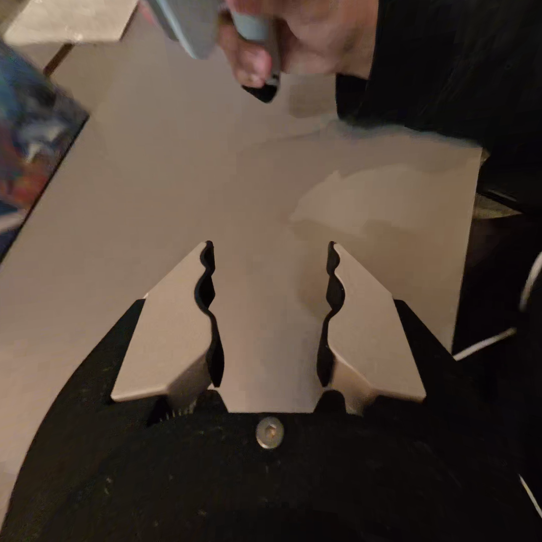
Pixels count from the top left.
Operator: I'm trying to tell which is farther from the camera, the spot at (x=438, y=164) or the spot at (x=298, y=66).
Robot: spot at (x=438, y=164)
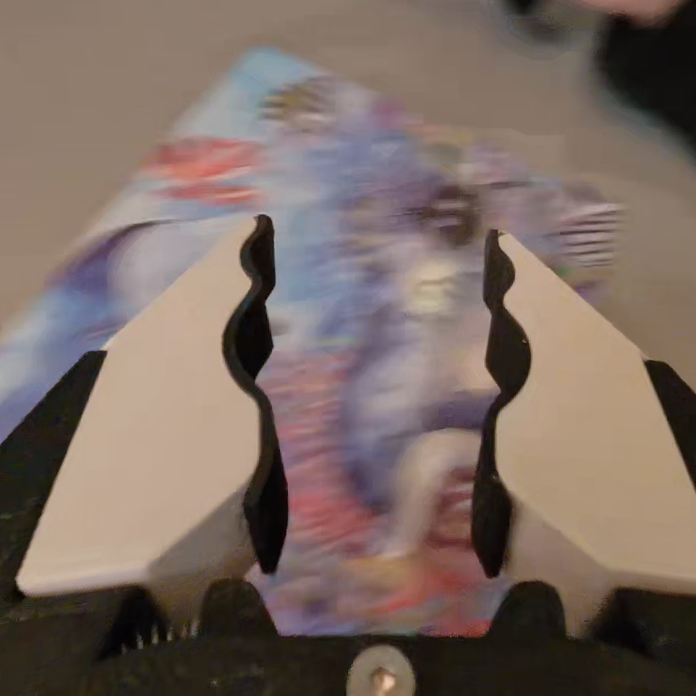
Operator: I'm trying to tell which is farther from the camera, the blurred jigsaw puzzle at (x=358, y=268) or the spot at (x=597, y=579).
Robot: blurred jigsaw puzzle at (x=358, y=268)
